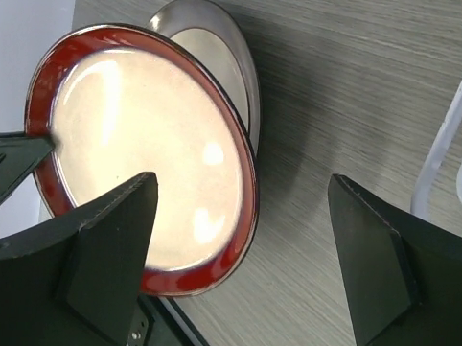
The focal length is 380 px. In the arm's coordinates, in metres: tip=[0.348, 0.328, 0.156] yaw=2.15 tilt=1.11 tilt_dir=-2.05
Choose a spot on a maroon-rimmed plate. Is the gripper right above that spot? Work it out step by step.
Maroon-rimmed plate: pixel (103, 46)
Where the gripper would land: (388, 169)
Gap right in the picture: about -0.137 m
Gap up in the picture: about 0.080 m
Picture right, in the arm's axes = (cos(yaw), sin(yaw)) = (cos(2.15), sin(2.15)) = (-0.547, 0.837)
Picture up, in the arm's axes = (-sin(yaw), cos(yaw)) = (-0.837, -0.547)
Move = gap right * picture right + gap up * picture up = -0.137 * (-0.547, 0.837) + 0.080 * (-0.837, -0.547) = (0.008, -0.158) m
Target = tip + move = (0.348, 0.328) + (0.008, -0.158) = (0.356, 0.170) m
Length of the move = sqrt(0.008^2 + (-0.158)^2) = 0.158 m
Lined up (within 0.02 m)? 0.158 >= 0.02, so no
